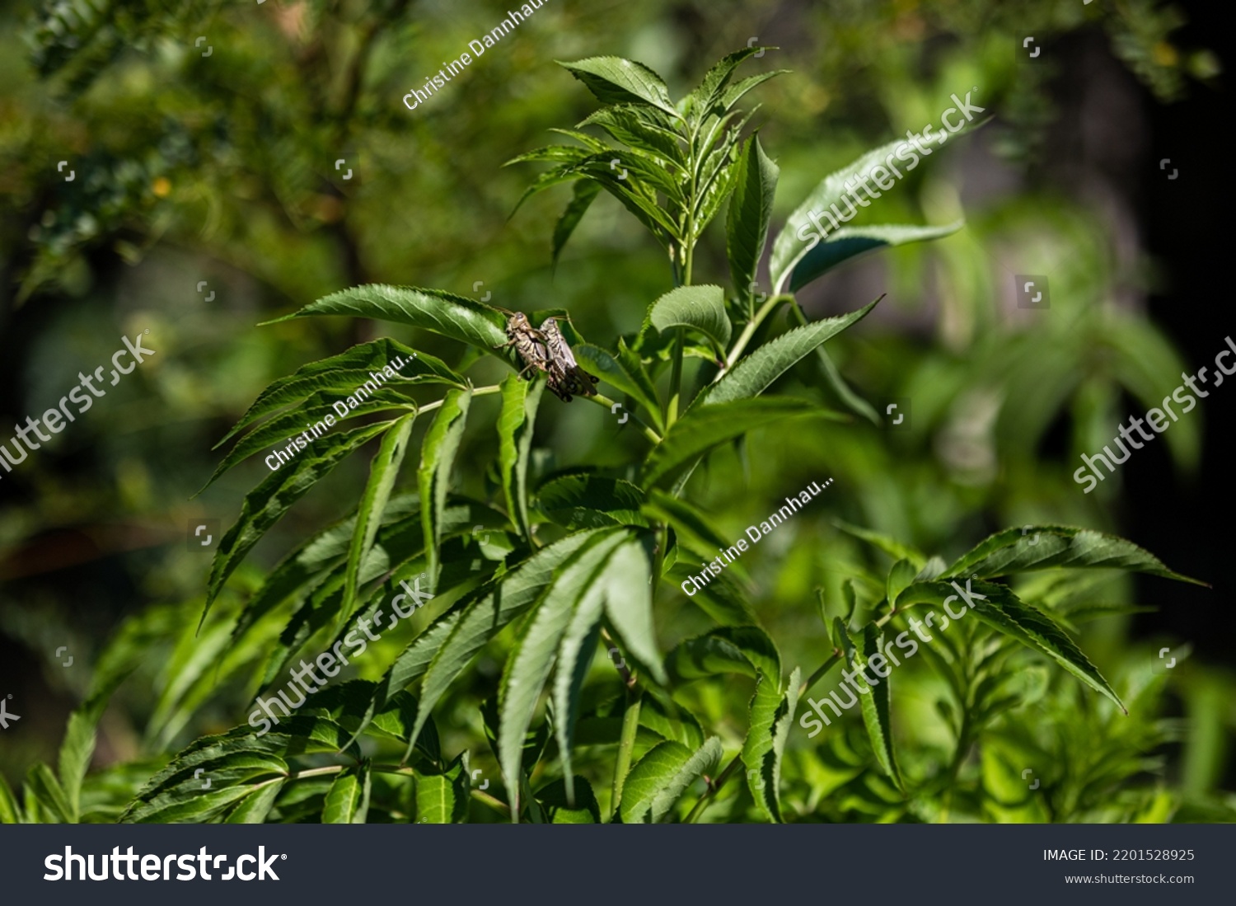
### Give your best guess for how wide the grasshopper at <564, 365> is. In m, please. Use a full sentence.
The width of the grasshopper at <564, 365> is 0.011 metres.

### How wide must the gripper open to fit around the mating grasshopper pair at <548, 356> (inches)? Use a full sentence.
The real width of the mating grasshopper pair at <548, 356> is roughly 0.9 inches.

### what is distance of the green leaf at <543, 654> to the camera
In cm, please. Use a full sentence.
The estimated depth of the green leaf at <543, 654> from the camera is 51.5 centimetres.

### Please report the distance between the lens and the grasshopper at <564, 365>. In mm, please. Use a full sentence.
From the viewpoint of this photo, the grasshopper at <564, 365> is 589 millimetres away.

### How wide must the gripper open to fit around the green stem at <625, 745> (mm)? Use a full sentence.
For the green stem at <625, 745>, the width is 6 millimetres.

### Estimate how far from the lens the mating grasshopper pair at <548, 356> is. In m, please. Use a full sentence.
The distance between the lens and the mating grasshopper pair at <548, 356> is 0.588 metres.

